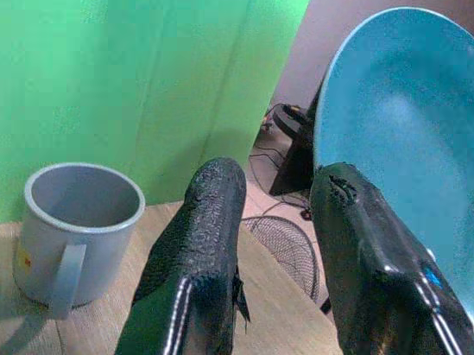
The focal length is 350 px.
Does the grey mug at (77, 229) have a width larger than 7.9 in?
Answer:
No.
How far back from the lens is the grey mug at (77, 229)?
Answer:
~24.6 cm.
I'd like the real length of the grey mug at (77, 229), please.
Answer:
~11.6 cm.
